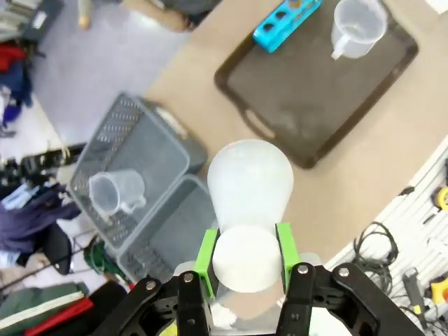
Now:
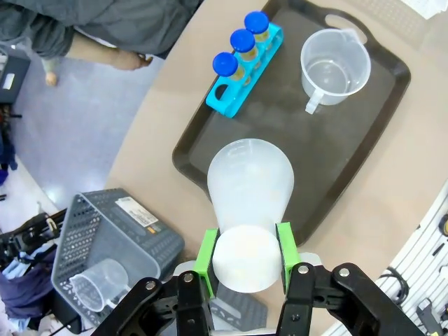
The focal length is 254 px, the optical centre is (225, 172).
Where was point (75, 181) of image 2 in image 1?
[91, 120]
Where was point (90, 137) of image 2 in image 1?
[113, 82]
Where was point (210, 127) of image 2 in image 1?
[250, 59]
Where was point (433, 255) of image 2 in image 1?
[423, 224]
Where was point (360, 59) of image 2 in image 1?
[379, 22]
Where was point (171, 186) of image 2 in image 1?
[206, 104]
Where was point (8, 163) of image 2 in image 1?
[23, 100]
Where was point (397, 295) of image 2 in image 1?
[387, 257]
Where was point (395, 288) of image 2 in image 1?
[385, 249]
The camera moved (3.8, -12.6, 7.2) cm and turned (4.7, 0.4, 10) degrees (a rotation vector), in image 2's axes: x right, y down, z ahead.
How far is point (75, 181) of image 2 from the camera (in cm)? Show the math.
Match in image 1: (91, 120)
Lens distortion: too large to triangulate
Estimated depth ≈ 175.1 cm
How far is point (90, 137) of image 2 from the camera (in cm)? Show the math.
Match in image 1: (113, 82)
Lens distortion: too large to triangulate
Estimated depth ≈ 165.5 cm
